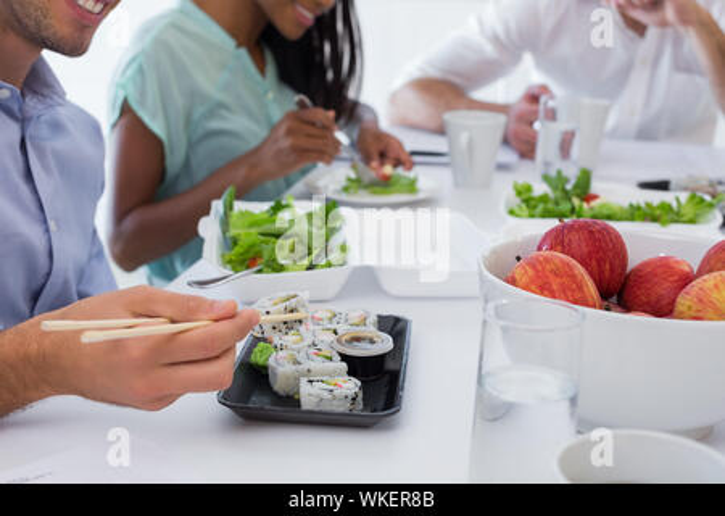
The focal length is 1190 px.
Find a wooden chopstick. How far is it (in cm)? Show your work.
Pixel: (157, 329)
Edges: (44, 329), (305, 316)
Span in pixels = sqrt((305 - 44)^2 + (329 - 316)^2) = 261 px
True span ≈ 18.7 cm
Depth = focal length * true span / span in pixels = 1190 * 18.7 / 261 = 85.3 cm
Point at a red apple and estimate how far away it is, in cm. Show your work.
Pixel: (556, 279)
Edges: (516, 266), (598, 292)
Span in pixels = sqrt((598 - 516)^2 + (292 - 266)^2) = 86 px
True span ≈ 6.4 cm
Depth = focal length * true span / span in pixels = 1190 * 6.4 / 86 = 88.6 cm
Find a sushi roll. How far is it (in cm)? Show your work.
Pixel: (298, 370)
Edges: (269, 374), (347, 365)
Span in pixels = sqrt((347 - 269)^2 + (374 - 365)^2) = 79 px
True span ≈ 6.1 cm
Depth = focal length * true span / span in pixels = 1190 * 6.1 / 79 = 91.9 cm
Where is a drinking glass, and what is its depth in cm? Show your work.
Pixel: (526, 391)
Edges: (509, 481), (542, 300)
Span in pixels = sqrt((542 - 509)^2 + (481 - 300)^2) = 184 px
True span ≈ 12.0 cm
Depth = focal length * true span / span in pixels = 1190 * 12.0 / 184 = 77.6 cm
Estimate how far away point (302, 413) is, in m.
0.898
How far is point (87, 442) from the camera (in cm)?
89.6
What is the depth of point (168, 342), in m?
0.865
